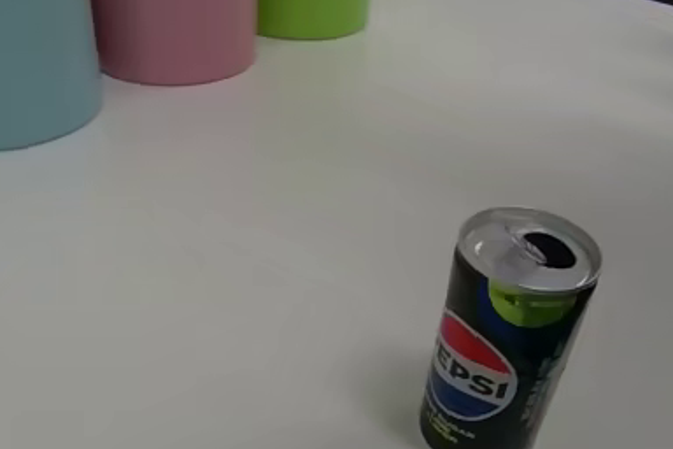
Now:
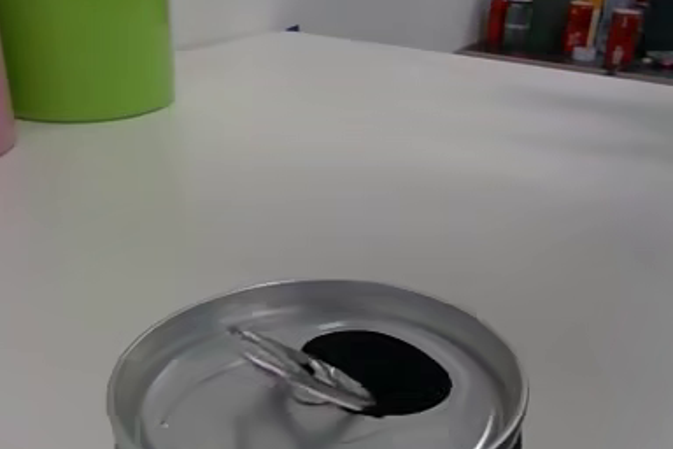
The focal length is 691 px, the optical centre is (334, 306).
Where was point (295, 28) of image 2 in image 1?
out of view
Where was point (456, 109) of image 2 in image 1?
[600, 51]
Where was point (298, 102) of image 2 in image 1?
[467, 33]
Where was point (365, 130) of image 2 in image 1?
[522, 67]
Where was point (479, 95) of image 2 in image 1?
[621, 38]
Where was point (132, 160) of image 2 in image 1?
[344, 78]
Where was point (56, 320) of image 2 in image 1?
[323, 196]
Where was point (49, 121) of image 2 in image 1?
[275, 36]
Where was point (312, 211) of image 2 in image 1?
[482, 136]
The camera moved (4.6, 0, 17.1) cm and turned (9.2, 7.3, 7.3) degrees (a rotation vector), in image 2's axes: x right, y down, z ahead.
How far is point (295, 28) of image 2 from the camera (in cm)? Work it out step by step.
Match in image 1: out of view, so can't triangulate
Depth by eye ≈ 93.6 cm
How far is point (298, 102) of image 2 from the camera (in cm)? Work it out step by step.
Match in image 1: (467, 33)
Lens distortion: small
Without the rotation = (467, 33) rotated by (-9.2, -7.3, -7.3) degrees = (347, 149)
Disparity in x = 347 - 298 = 49 px
Pixels from centre = 347 - 334 = 13 px
Depth = (focal length × move right - pixels from centre × move ahead) / disparity = (691 × 4.6 - 13 × 17.1) / 49 = (3178.6 - 222.3) / 49 = 2956.3 / 49 = 60.3 cm
